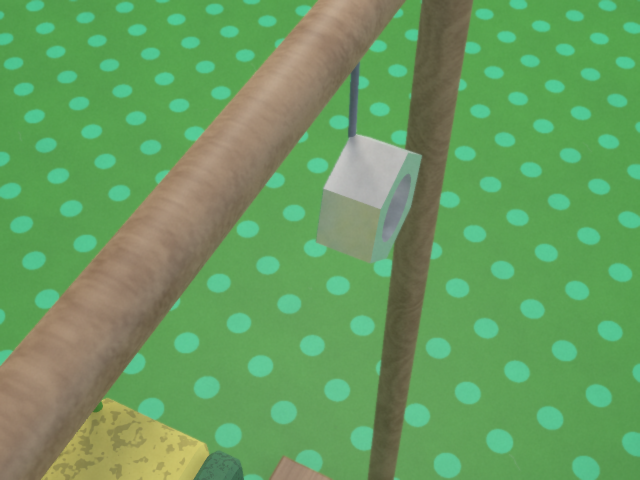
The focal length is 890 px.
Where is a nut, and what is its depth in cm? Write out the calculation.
Pixel: (367, 198)
Endpoints: (347, 254), (385, 143)
Size in the image = sqrt((385 - 347)^2 + (254 - 143)^2) = 117 px
Physical size: about 3.2 cm
Distance = focal length * physical size / size in the image = 890 * 3.2 / 117 = 24.3 cm
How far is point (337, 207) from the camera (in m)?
0.240
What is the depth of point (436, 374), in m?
0.698
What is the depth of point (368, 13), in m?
0.203
